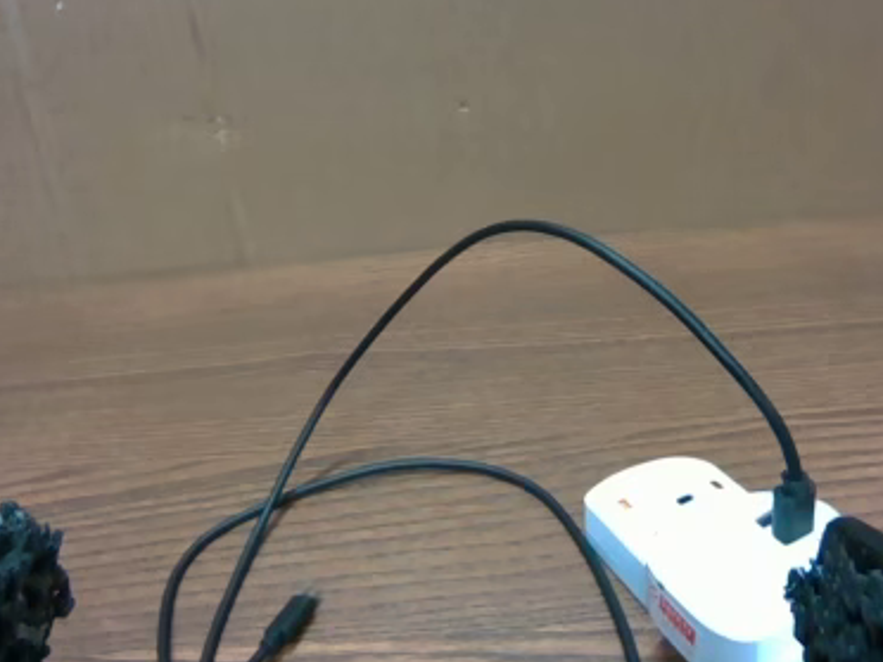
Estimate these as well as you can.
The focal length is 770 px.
How far do I need to slide sideways to line up with the white adapter at column 729, row 641? Reply in plain English.
Answer: Just about 8.6 cm to the right.
Would the white adapter at column 729, row 641 remain out ahead of the end effector after it moves 20 cm forward? (Y/N)
Answer: N.
camera view, up or down, to get the fingers pointed at the white adapter at column 729, row 641
Reply in plain English.
Answer: Shift down, then it points at the white adapter at column 729, row 641.
